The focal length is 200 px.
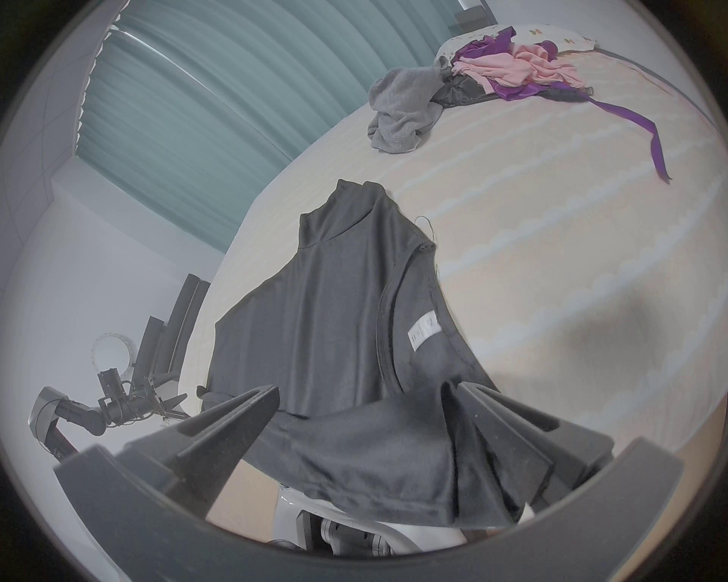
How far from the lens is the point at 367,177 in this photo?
1.116ft

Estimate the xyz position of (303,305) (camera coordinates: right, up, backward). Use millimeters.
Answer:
(-82, -20, -263)

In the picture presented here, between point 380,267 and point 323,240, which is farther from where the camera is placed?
point 323,240

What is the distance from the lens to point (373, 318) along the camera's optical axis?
18.6 centimetres

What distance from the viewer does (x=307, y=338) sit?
0.236m

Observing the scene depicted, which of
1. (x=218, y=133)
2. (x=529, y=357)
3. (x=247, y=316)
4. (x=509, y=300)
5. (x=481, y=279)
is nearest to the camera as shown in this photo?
(x=529, y=357)

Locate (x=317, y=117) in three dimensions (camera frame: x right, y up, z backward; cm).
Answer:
(-33.4, 125.3, -111.2)

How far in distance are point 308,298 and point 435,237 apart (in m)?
0.182

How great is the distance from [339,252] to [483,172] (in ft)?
0.702

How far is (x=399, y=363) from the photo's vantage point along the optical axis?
0.525 feet

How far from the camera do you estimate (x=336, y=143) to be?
2.086 feet

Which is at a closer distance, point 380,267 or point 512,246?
point 512,246

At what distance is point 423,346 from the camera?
0.150 metres

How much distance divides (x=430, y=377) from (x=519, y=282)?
10.1 centimetres

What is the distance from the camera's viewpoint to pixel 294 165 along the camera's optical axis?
38.84 inches

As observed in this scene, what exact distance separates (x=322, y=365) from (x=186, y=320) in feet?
7.866

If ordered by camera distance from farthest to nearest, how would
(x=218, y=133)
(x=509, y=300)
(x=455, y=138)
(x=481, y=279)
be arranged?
(x=218, y=133) > (x=455, y=138) > (x=481, y=279) > (x=509, y=300)

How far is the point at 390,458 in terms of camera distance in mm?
115

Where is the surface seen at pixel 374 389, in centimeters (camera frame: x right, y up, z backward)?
(0.9, -8.3, -15.6)

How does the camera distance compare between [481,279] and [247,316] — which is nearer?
[481,279]

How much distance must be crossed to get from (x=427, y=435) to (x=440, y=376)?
0.043 metres

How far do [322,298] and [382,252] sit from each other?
98 mm

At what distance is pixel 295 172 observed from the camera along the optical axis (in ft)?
2.644
